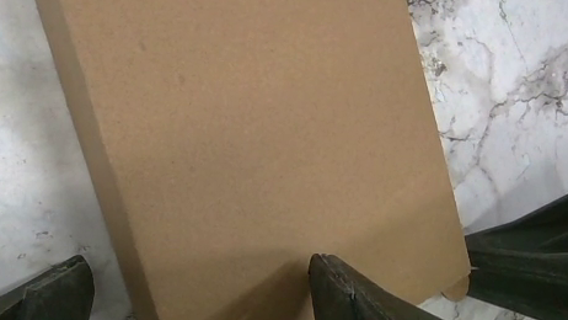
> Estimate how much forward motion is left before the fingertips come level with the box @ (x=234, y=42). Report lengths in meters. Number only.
0.050
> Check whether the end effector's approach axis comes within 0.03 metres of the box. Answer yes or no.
no
